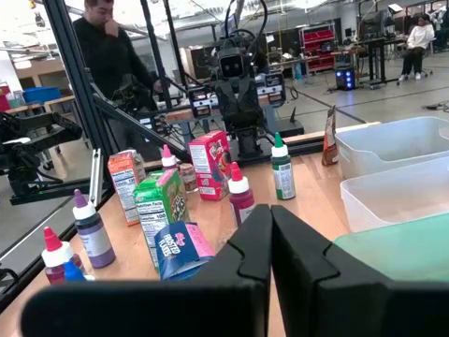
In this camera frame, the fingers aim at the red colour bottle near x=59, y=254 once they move down.
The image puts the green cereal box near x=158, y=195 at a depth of 37.1 centimeters.
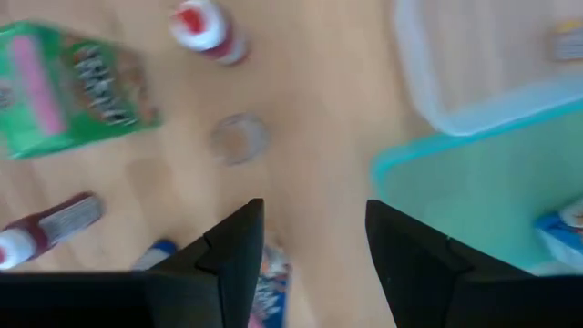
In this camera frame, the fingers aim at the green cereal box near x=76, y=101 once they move up.
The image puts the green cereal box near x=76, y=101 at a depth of 18.7 centimeters.
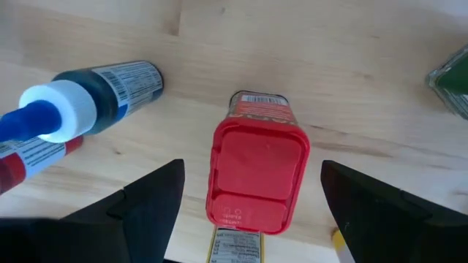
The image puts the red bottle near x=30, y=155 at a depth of 16.6 centimeters.
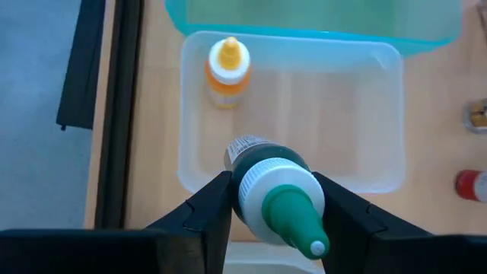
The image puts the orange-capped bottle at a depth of 15.7 centimeters.
